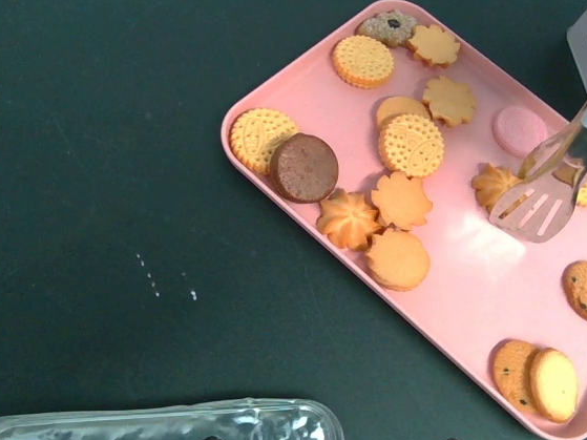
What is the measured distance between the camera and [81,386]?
0.251 metres

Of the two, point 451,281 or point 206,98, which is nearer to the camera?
point 451,281

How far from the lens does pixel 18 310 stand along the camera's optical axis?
0.860 feet

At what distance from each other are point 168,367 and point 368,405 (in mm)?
114

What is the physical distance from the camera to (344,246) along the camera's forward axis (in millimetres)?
289

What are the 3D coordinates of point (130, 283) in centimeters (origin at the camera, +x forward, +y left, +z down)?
(27.4, 9.4, 3.6)

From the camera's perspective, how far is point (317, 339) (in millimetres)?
272

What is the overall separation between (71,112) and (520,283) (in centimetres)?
32.1

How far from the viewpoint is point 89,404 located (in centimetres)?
24.8

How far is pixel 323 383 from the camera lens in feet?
0.863

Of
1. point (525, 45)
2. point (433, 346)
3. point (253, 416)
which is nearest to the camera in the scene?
point (253, 416)

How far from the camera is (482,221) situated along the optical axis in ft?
1.026

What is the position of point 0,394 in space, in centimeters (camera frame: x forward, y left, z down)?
(24.6, 14.8, 8.9)

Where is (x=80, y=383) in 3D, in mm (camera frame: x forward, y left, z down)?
(251, 112, 86)

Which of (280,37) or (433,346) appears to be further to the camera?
(280,37)

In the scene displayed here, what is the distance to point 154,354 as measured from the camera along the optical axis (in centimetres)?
26.0

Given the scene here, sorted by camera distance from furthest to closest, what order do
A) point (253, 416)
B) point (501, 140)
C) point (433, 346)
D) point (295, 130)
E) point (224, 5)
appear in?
1. point (224, 5)
2. point (501, 140)
3. point (295, 130)
4. point (433, 346)
5. point (253, 416)

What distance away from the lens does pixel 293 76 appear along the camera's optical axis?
1.113 ft

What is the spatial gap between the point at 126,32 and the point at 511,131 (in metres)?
0.301

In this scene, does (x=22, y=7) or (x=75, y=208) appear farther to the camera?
(x=22, y=7)

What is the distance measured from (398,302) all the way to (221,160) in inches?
5.88

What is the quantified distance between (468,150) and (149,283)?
0.241m

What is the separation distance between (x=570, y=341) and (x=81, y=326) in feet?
0.985
